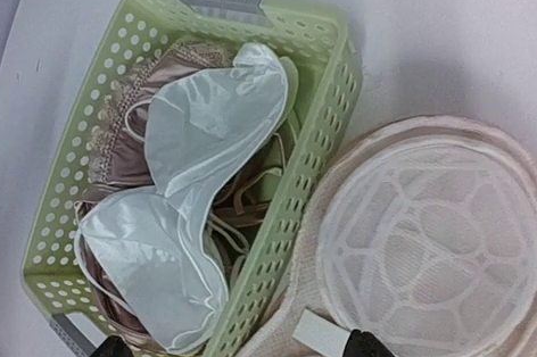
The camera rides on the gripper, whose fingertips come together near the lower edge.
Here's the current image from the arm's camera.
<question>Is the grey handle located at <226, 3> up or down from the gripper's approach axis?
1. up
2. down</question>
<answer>1</answer>
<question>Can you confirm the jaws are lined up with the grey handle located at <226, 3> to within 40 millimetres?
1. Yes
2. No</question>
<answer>2</answer>
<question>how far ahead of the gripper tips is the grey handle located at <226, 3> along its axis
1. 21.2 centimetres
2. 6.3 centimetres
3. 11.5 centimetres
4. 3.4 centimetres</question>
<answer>1</answer>
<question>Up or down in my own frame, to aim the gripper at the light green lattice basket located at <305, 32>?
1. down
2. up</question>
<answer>2</answer>
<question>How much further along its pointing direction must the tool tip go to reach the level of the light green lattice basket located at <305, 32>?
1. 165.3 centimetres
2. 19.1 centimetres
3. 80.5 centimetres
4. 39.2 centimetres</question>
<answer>2</answer>
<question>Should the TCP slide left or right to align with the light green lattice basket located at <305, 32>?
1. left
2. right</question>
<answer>2</answer>
